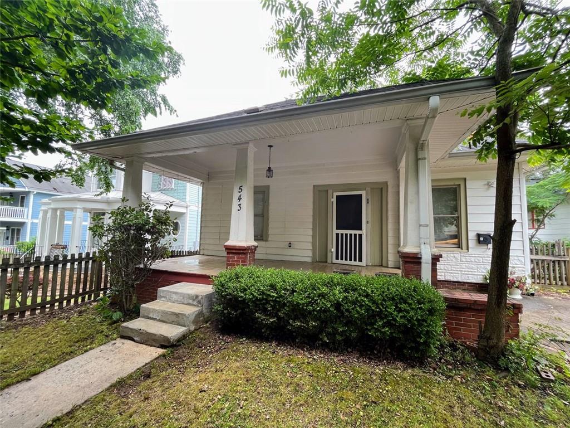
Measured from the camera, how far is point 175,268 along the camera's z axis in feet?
15.2

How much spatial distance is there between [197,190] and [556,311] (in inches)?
557

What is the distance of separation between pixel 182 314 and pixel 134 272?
1781mm

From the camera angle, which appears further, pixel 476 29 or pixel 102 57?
pixel 476 29

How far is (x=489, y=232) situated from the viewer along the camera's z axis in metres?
5.23

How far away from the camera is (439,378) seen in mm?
2324

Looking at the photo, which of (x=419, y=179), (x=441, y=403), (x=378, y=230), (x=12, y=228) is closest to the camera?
(x=441, y=403)

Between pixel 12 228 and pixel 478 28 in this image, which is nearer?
pixel 478 28

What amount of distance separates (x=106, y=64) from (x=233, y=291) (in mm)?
3131

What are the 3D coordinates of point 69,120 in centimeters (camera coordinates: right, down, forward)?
(-293, -127, 304)

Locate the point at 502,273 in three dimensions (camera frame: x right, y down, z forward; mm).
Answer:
(2492, 686, 2570)

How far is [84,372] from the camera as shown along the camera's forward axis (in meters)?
2.41

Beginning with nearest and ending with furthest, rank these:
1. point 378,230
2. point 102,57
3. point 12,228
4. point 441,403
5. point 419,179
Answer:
point 441,403, point 102,57, point 419,179, point 378,230, point 12,228

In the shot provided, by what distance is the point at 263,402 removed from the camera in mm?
1966

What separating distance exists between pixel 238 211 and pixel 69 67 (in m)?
2.72

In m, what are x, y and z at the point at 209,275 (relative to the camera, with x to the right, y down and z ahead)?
(-1.40, 1.13, 4.12)

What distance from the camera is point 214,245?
7152mm

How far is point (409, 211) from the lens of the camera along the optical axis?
3193mm

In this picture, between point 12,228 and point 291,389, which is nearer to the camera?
point 291,389

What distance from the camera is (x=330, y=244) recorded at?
19.2ft

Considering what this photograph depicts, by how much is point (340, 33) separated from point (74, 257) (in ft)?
20.9

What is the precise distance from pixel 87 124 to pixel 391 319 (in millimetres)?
10757

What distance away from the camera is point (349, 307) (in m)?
2.66
